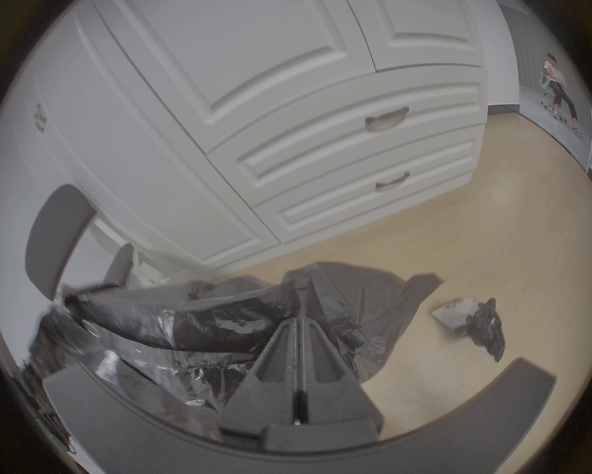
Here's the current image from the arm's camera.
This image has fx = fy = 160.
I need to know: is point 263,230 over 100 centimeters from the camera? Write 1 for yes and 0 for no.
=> 0
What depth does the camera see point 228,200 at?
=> 40.3 centimeters
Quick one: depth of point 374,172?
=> 38.2 centimeters
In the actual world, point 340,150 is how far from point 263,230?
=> 32.3 centimeters
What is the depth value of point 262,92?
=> 22.7 centimeters
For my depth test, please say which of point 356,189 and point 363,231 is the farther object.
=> point 363,231
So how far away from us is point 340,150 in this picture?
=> 33.0 centimeters
